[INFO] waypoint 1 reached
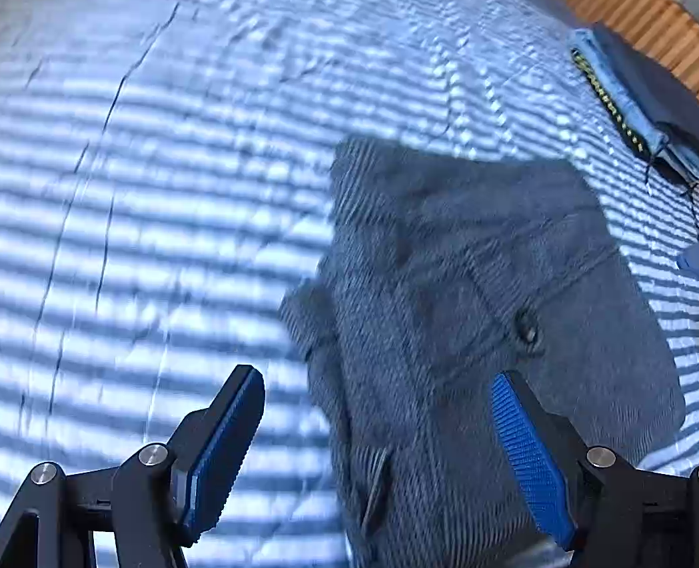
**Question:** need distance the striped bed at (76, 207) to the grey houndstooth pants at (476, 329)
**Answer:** Approximately 24.2 cm

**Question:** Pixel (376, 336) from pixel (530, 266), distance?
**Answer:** Approximately 12.8 cm

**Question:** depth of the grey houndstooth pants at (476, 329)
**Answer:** Approximately 22.5 cm

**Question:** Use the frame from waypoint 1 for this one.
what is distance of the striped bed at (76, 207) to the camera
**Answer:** Approximately 19.7 cm

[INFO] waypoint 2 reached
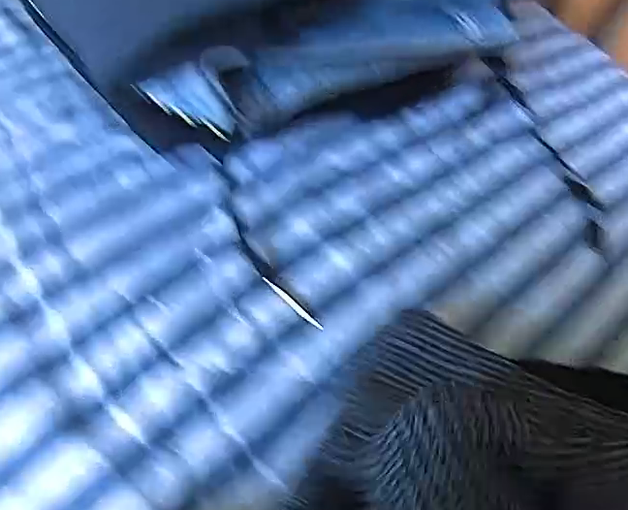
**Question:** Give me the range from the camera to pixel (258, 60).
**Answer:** Approximately 23.0 cm

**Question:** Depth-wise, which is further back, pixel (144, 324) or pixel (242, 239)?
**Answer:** Pixel (242, 239)

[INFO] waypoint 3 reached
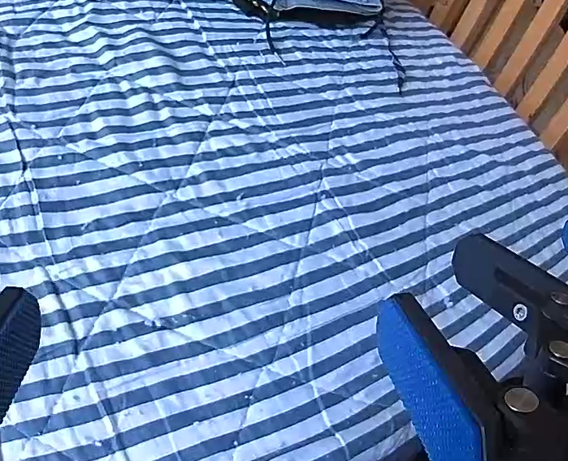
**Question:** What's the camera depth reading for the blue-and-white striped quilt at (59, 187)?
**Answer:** Approximately 35.2 cm

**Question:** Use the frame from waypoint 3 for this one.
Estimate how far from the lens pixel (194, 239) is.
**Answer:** Approximately 36.8 cm

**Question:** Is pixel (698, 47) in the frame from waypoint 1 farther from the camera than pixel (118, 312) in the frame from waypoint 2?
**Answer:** Yes

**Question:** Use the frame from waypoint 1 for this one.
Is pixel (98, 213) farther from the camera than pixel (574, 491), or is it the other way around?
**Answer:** Pixel (98, 213)

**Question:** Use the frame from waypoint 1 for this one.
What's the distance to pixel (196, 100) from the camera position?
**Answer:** Approximately 26.0 cm

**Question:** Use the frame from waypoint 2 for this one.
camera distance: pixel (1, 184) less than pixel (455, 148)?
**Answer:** Yes

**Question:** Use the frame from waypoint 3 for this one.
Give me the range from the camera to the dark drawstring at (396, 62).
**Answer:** Approximately 62.2 cm

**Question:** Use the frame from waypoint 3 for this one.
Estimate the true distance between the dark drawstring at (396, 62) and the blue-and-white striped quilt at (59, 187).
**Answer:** Approximately 45.9 cm

